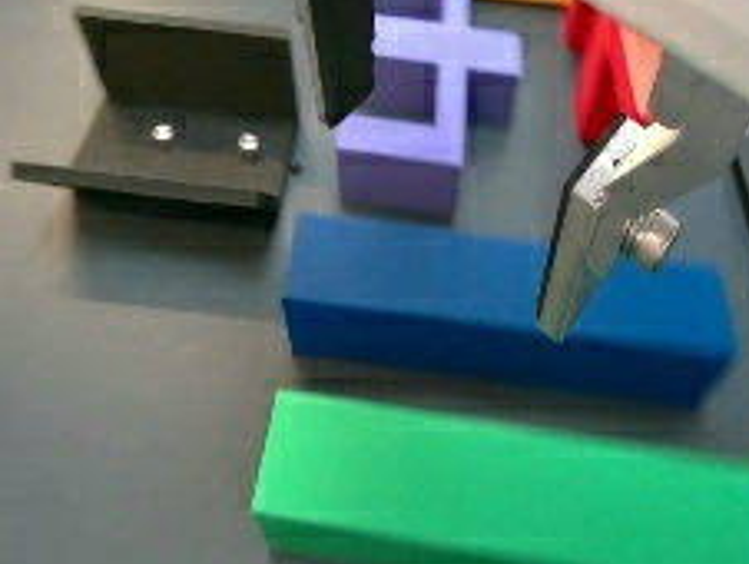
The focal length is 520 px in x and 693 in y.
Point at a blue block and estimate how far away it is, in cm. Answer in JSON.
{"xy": [366, 290], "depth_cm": 22.5}
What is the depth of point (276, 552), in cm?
21.2
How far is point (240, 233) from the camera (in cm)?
28.2
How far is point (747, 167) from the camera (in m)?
0.31
